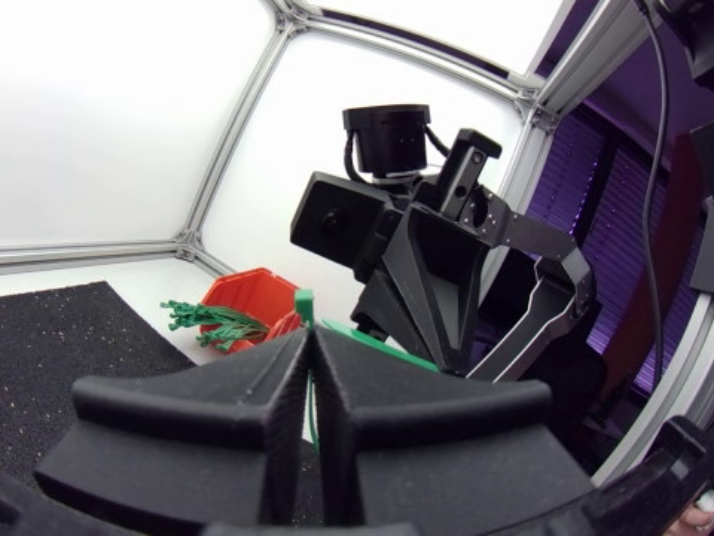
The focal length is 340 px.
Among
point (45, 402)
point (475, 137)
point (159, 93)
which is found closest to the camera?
point (475, 137)

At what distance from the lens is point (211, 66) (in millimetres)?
651

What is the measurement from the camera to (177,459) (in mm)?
35

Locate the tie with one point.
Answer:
[308,322]

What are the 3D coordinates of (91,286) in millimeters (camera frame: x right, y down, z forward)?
(-485, 45, 481)

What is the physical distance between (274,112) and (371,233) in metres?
0.775

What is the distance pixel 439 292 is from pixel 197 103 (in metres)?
0.789

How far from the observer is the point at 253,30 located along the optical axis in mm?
696

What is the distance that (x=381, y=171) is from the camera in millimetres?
247

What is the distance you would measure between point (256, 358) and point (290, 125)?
2.812 ft

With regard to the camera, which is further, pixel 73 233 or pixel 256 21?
pixel 256 21

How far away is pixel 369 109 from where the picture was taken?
0.226 meters

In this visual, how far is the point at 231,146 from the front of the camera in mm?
837

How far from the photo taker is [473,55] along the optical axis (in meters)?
0.657

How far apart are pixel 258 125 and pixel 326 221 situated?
0.778 m

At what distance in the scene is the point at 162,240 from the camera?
0.811 metres

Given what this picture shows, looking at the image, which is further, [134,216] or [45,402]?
[134,216]

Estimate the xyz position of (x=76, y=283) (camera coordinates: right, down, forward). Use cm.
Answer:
(-52.5, 4.2, 47.7)
